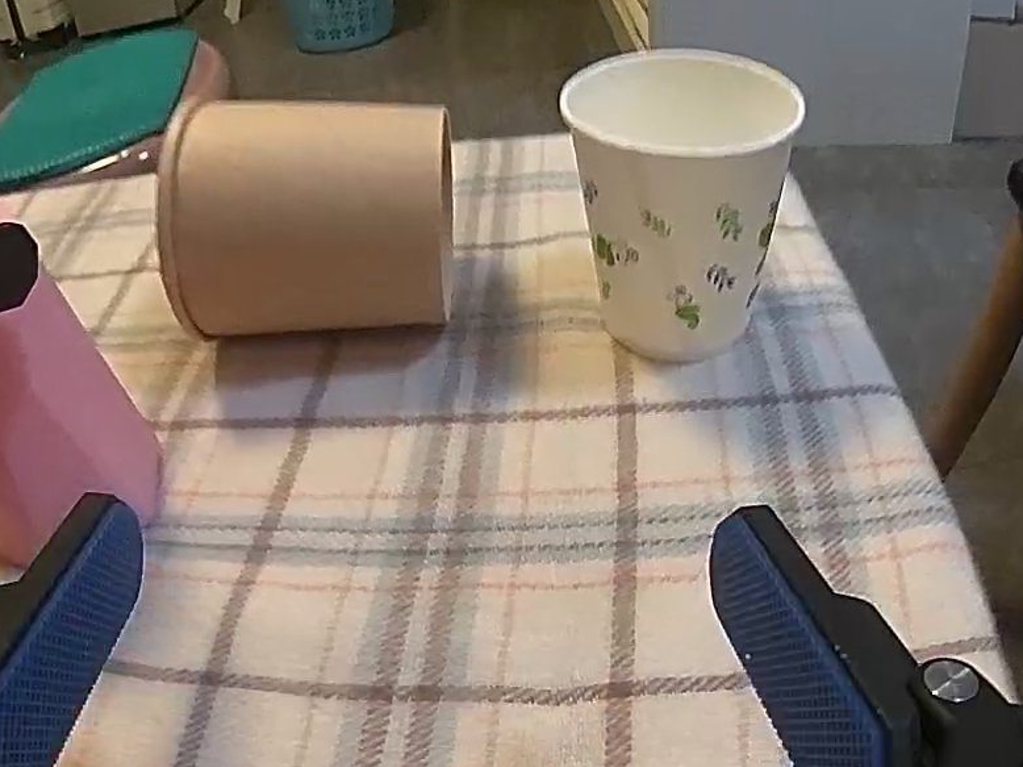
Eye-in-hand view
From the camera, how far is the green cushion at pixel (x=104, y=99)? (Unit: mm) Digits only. 664
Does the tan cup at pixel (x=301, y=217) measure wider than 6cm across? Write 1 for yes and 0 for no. 1
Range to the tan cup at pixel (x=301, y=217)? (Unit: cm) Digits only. 24.3
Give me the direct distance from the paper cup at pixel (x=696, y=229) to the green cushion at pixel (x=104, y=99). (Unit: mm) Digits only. 593
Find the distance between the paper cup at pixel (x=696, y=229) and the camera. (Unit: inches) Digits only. 8.6
